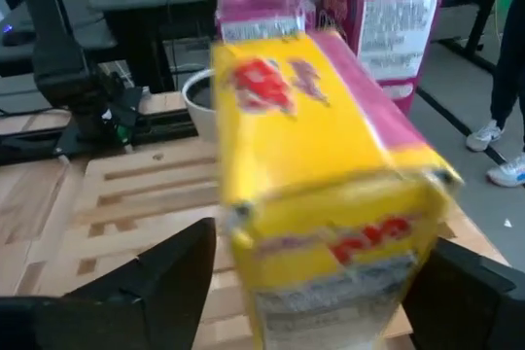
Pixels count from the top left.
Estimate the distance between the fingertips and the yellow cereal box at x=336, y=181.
about 5.9 centimeters
